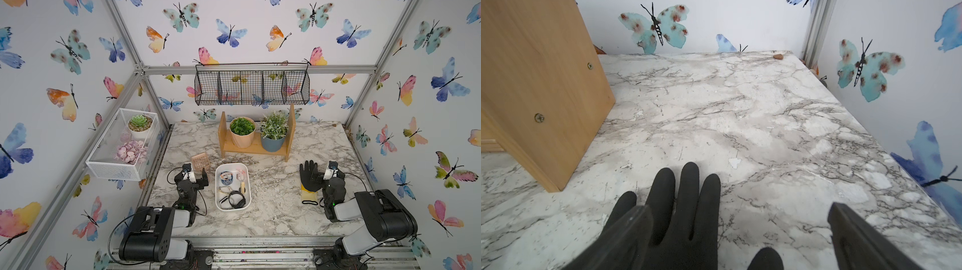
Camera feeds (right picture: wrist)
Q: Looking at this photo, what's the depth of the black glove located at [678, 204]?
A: 172 millimetres
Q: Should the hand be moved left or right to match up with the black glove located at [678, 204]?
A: Left
